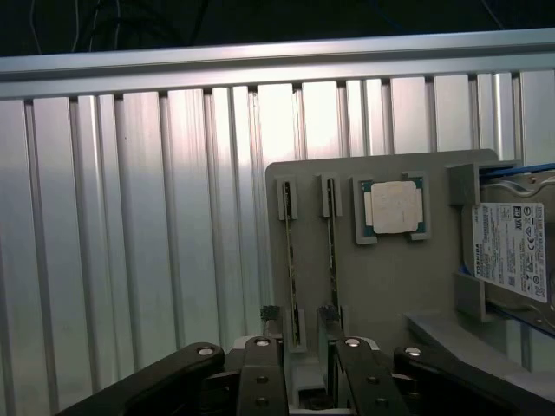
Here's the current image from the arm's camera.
1. At what distance from the camera does the surface at (463,268) appear?
299 millimeters
2. What distance separates the surface at (134,221) from the surface at (383,220)?
218 millimeters
3. distance camera the surface at (134,221)
306 millimeters
4. Give me the depth of the surface at (167,324).
308 millimeters
5. What's the distance from my viewpoint to the surface at (143,308)?
307 millimeters
6. How far is the surface at (383,220) from where the picture was taken?
287 millimeters
7. Give the depth of the surface at (134,327) relative to the camera.
308 millimeters
8. please estimate depth for the surface at (316,159)
300 millimeters
